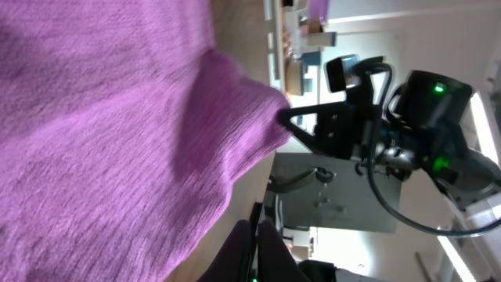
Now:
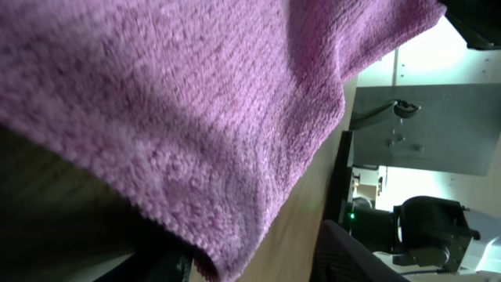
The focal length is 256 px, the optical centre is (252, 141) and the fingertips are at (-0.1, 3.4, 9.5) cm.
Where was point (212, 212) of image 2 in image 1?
out of view
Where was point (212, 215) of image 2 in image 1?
out of view
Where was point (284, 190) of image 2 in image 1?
[158, 275]
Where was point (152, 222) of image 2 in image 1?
out of view
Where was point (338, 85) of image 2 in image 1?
[224, 185]
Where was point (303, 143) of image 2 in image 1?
[188, 233]
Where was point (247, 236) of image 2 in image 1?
out of view
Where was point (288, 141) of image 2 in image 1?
[175, 232]
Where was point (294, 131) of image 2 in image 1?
[182, 224]
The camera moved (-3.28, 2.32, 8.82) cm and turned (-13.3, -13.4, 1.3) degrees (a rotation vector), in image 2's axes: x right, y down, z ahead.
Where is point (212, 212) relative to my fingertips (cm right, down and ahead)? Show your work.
Match in image 1: out of view, so can't triangulate
Estimated depth ≈ 10.0 cm
Right of the camera = (x − centre x) × depth ÷ focal length = (212 − 252) × 10.0 ÷ 256 = -1.6 cm
Down from the camera = (y − centre y) × depth ÷ focal length = (212 − 141) × 10.0 ÷ 256 = 2.8 cm
From the fingertips = (right, down, depth) − fingertips = (-1.6, 2.8, 10.0) − (-0.1, 3.4, 9.5) = (-1.5, -0.6, 0.5) cm
If I closed now, would that point be between the fingertips? maybe
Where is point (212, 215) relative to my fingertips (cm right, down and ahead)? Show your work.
Match in image 1: out of view, so can't triangulate
Estimated depth ≈ 10.0 cm
Right of the camera = (x − centre x) × depth ÷ focal length = (212 − 252) × 10.0 ÷ 256 = -1.6 cm
Down from the camera = (y − centre y) × depth ÷ focal length = (215 − 141) × 10.0 ÷ 256 = 2.9 cm
From the fingertips = (right, down, depth) − fingertips = (-1.6, 2.9, 10.0) − (-0.1, 3.4, 9.5) = (-1.5, -0.5, 0.5) cm
If I closed now, would that point be between the fingertips? maybe
